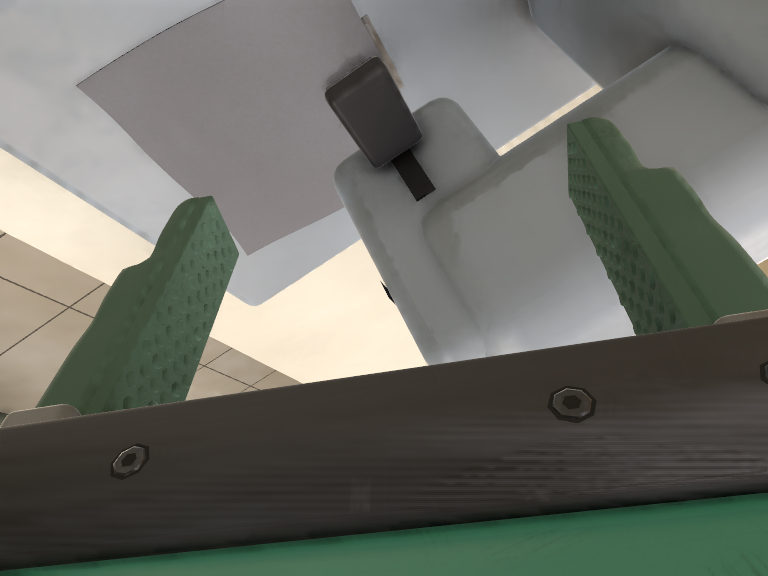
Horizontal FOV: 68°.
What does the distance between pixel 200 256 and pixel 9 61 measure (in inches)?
8.59

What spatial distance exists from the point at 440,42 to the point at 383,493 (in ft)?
1.174

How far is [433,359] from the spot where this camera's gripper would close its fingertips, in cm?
9.3

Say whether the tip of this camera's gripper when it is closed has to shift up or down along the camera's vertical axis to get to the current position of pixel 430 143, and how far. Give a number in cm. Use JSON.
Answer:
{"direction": "up", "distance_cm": 4.2}

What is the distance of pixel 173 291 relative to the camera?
0.400ft

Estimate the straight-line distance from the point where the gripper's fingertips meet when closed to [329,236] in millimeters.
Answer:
319

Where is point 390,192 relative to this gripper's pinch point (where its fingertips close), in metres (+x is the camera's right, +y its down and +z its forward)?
(0.002, -0.019, 0.112)

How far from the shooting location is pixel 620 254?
0.109 m

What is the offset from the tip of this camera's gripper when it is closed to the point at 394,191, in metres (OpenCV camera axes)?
(0.003, -0.019, 0.111)

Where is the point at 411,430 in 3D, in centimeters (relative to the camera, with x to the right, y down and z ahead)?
(0.3, 1.5, 6.1)

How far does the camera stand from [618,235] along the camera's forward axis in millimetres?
108

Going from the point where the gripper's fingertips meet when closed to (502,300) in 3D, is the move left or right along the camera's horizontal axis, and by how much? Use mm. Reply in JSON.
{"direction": "right", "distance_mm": 43}

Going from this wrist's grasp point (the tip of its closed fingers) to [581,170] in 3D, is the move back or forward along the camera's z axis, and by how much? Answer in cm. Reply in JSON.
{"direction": "back", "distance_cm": 2.1}

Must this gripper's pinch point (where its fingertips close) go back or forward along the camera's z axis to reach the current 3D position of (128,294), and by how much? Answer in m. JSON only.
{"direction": "back", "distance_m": 0.031}

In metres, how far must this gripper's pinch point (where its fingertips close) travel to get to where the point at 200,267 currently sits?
0.052

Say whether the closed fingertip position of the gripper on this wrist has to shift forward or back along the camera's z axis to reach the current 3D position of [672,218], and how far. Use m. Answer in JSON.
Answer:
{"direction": "back", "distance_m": 0.052}

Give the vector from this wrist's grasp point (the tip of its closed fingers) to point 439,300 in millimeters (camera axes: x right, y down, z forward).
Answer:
(21, 30, 79)

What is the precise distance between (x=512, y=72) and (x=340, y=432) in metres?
0.397

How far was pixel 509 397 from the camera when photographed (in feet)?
0.202

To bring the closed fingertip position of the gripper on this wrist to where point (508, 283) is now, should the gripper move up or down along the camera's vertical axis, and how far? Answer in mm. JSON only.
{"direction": "down", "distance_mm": 23}
